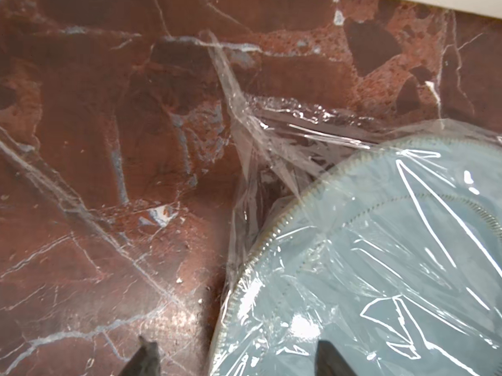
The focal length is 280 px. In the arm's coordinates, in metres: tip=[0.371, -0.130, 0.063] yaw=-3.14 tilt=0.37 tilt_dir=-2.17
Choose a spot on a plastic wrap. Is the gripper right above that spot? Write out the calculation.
Plastic wrap: at (416, 244)
Where the gripper would land: (220, 301)
Gap right in the image ≈ 0.108 m
Gap up in the image ≈ 0.016 m
Image right, in the arm's axes = (cos(yaw), sin(yaw)) = (cos(-3.14), sin(-3.14)) = (-1.000, -0.002)
Image up, in the arm's axes = (-sin(yaw), cos(yaw)) = (0.002, -1.000)
Move = gap right × image right + gap up × image up = 0.108 × (-1.000, -0.002) + 0.016 × (0.002, -1.000) = (-0.108, -0.016) m
Target = tip + move = (0.371, -0.130) + (-0.108, -0.016) = (0.263, -0.146) m
Length of the move = √((-0.108)² + (-0.016)²) = 0.109 m
Lined up (within 0.02 m)? 0.109 ≥ 0.02, so no
